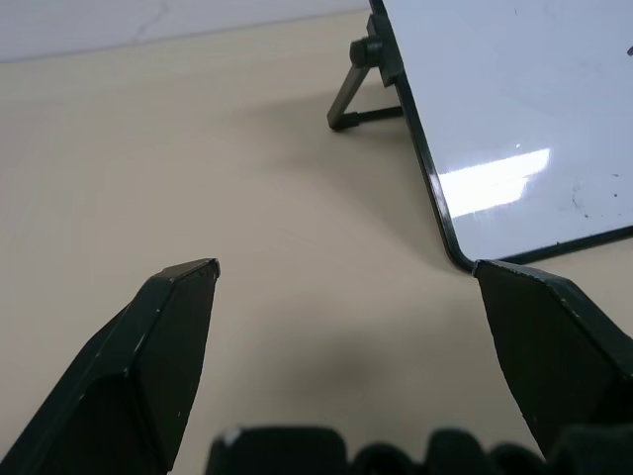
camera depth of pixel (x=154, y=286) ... 3 in
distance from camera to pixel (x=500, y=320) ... 4 in
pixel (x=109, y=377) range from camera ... 2 in
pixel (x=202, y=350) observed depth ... 3 in
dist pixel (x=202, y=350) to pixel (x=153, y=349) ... 1 in
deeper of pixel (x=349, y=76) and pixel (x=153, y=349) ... pixel (x=349, y=76)
